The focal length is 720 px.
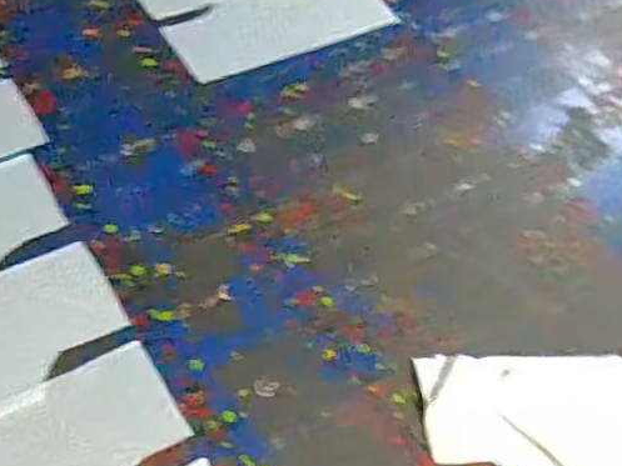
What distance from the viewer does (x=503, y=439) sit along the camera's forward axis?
2.138 feet

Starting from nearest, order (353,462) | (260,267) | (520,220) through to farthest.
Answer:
(353,462) < (260,267) < (520,220)

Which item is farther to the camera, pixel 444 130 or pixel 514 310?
pixel 444 130

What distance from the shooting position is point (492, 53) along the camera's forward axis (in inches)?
37.98

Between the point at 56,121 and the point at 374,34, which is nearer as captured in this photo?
the point at 56,121

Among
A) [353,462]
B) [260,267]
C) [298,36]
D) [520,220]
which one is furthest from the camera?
[298,36]

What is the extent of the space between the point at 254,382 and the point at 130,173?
0.869 feet

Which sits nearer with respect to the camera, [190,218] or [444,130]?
[190,218]

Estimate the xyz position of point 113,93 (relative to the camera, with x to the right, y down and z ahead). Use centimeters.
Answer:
(-22.1, -15.6, 80.0)

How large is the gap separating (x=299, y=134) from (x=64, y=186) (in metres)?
0.268

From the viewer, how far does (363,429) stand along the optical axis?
0.624 meters

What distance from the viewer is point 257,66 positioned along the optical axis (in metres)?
0.864

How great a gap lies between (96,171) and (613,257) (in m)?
0.544

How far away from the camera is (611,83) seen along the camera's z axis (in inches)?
38.36

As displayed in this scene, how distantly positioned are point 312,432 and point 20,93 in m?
0.488

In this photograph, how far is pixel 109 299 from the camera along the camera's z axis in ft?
2.106

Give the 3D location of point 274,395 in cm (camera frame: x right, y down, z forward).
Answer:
(-3.2, 14.4, 62.7)

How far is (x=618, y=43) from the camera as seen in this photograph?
3.360ft

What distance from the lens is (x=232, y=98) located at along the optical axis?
0.830m

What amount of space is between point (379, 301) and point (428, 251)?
0.084 metres

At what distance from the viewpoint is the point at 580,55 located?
994 mm

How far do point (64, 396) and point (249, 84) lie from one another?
42.7 cm

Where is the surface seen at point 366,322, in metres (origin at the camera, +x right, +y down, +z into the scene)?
(0.051, 0.086, 0.696)
